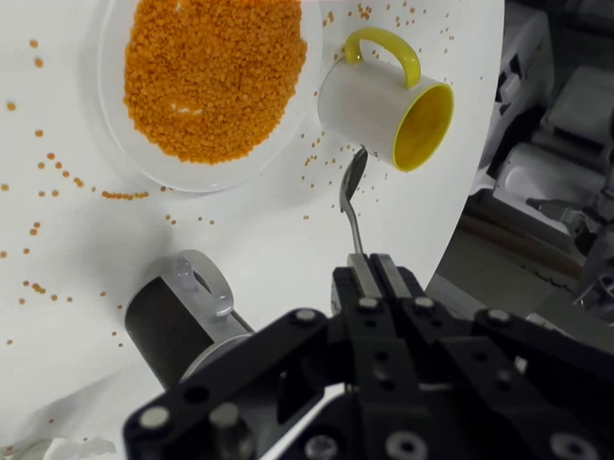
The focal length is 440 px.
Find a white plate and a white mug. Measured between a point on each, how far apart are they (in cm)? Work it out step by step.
White plate: pixel (183, 176), depth ≈ 34.1 cm
White mug: pixel (388, 112), depth ≈ 36.1 cm
Difference in the image plane ≈ 17.3 cm
Depth difference = 36.1 - 34.1 = 2.0 cm
Distance = √(difference in the image plane² + depth difference²) = √(17.3² + 2.0²) = 17.4 cm
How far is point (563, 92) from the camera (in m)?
1.75
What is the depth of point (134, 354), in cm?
42.6
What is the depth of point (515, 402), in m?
0.08
